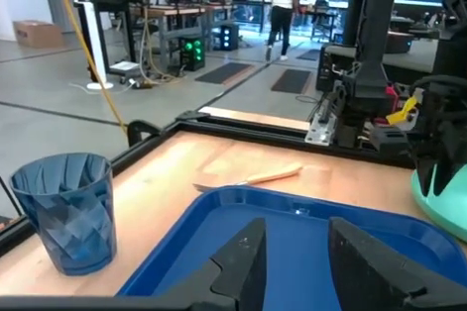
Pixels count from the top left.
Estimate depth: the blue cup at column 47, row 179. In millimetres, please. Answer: About 340 mm.
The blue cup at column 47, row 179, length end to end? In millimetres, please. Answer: About 131 mm.
